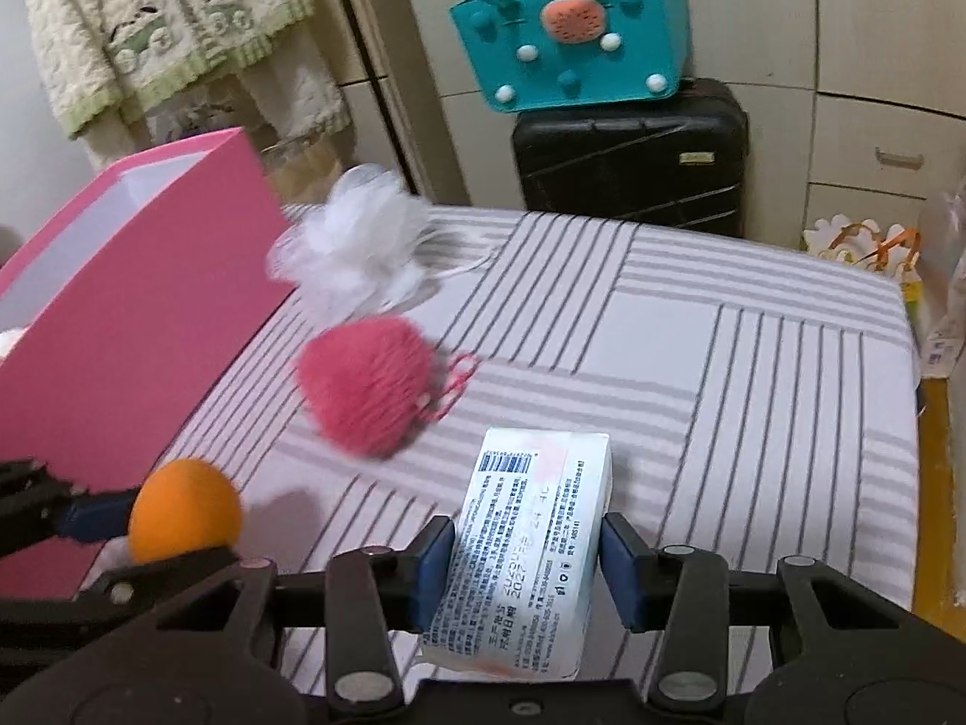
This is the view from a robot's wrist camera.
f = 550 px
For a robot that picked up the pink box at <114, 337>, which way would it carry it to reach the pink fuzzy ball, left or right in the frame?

right

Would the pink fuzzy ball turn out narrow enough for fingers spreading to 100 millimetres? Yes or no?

yes

